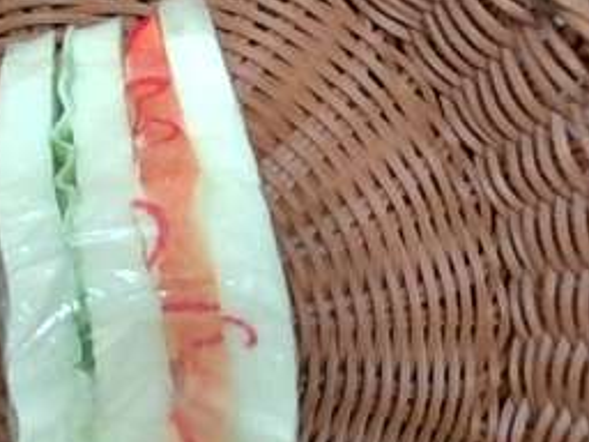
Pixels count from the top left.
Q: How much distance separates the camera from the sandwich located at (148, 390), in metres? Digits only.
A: 0.145
